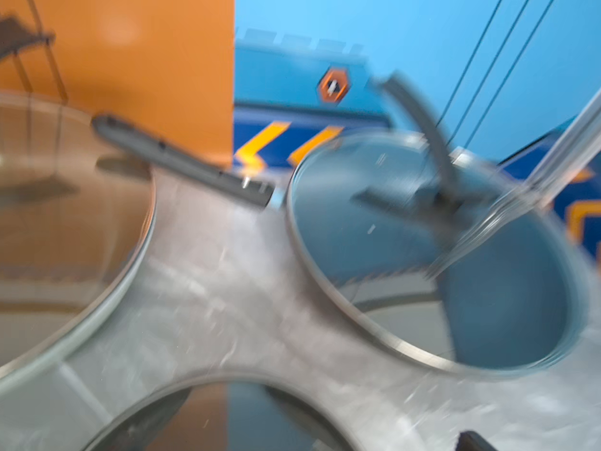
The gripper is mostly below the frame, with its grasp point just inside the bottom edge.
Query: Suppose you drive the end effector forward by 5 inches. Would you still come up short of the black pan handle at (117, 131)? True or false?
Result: True.
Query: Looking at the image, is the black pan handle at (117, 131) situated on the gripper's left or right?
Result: Left.
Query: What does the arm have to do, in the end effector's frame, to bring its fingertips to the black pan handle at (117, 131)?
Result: 6.3 inches to the left, 2.4 inches up, 9.5 inches forward.
